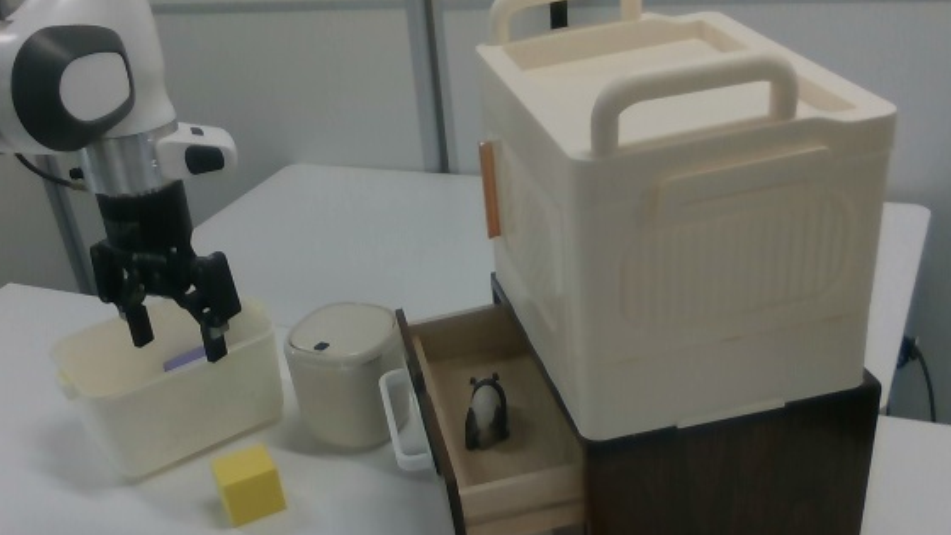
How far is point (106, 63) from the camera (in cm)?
76.5
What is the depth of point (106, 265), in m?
0.95
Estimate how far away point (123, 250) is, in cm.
89.3
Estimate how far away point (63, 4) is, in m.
0.76
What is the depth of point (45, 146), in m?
0.76
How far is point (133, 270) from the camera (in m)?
0.93
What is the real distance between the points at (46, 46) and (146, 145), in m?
0.13
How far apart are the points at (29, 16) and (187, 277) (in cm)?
25.1
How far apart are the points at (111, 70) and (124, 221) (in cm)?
14.3
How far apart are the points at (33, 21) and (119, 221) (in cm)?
18.3
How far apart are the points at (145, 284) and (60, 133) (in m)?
0.21
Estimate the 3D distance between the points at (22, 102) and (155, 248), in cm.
18.7
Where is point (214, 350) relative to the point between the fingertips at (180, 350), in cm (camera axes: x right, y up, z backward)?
3.9, -0.2, 3.5
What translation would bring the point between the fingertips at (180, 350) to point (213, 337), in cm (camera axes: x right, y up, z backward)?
3.9, 1.0, 4.3
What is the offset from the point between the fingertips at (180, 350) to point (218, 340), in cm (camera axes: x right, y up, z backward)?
4.3, 0.7, 4.1
